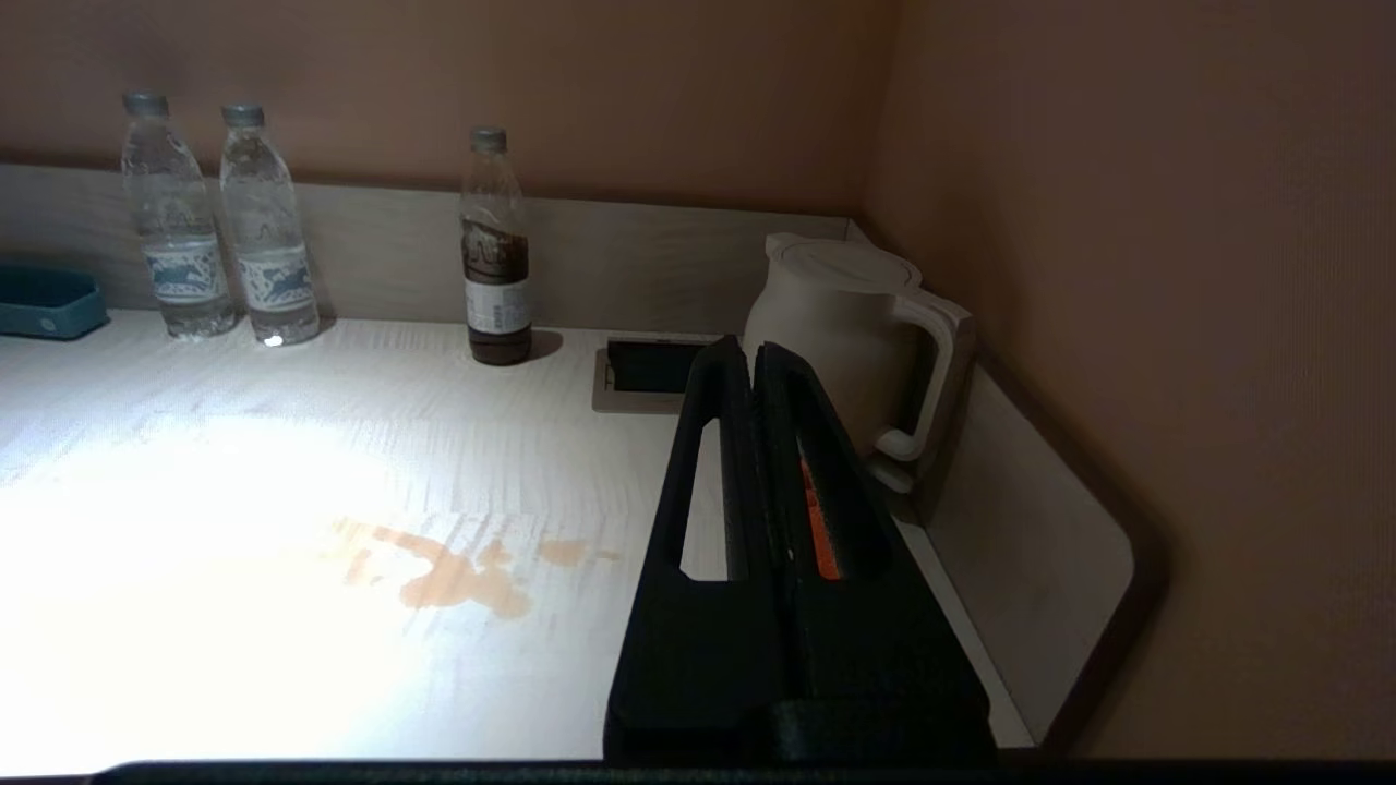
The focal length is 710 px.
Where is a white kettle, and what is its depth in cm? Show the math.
Pixel: (841, 309)
Endpoints: (769, 262), (949, 418)
Span in the image = √((949 − 769)² + (418 − 262)²) = 238 px
True span ≈ 16.5 cm
Distance from the camera = focal length × true span ÷ span in the image = 710 × 16.5 ÷ 238 = 49.2 cm
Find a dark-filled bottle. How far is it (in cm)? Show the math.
Pixel: (492, 200)
Endpoints: (490, 126), (499, 365)
Span in the image = √((499 − 490)² + (365 − 126)²) = 239 px
True span ≈ 21.9 cm
Distance from the camera = focal length × true span ÷ span in the image = 710 × 21.9 ÷ 239 = 65.1 cm
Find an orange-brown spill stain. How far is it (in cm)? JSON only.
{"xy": [458, 581], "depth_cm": 45.9}
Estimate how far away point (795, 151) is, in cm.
70.0
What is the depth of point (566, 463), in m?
0.573
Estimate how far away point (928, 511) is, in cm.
51.9
